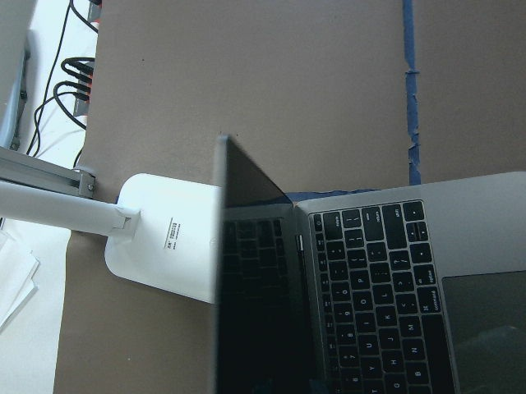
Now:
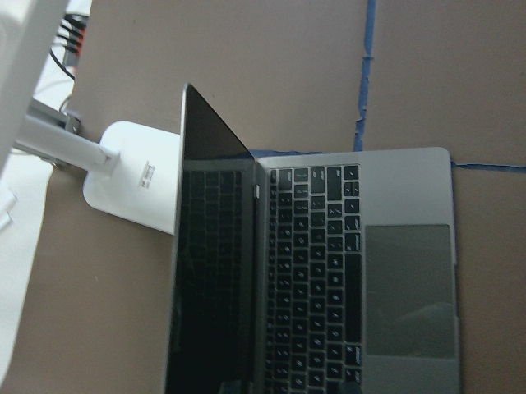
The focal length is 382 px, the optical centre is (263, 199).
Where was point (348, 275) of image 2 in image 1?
[430, 343]
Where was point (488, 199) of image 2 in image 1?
out of view
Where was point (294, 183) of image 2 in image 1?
[344, 229]
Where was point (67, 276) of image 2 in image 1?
[95, 355]
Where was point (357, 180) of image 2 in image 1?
[422, 220]
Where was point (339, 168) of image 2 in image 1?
[397, 207]
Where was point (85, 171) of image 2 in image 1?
[105, 236]
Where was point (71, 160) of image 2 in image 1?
[88, 227]
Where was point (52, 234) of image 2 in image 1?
[75, 308]
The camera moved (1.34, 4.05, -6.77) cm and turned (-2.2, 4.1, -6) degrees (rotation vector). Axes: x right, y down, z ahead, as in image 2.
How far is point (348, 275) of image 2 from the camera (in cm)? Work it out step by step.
Match in image 1: (430, 343)
Lens distortion: small
Corrected for the turn = (430, 343) rotated by (2.2, -4.1, 6) degrees = (382, 337)
Shift in y = 337 - 275 = 62 px
Pixels from centre = 337 - 199 = 138 px
Depth = (focal length · move down - pixels from centre · move ahead) / shift = (382 · 4.05 - 138 · (-6.77)) / 62 = (1547.1 - (-934.26)) / 62 = 2481.36 / 62 = 40.0 cm
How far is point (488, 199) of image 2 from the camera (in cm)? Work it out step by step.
Match in image 1: out of view, so can't triangulate
Estimated depth ≈ 39.7 cm
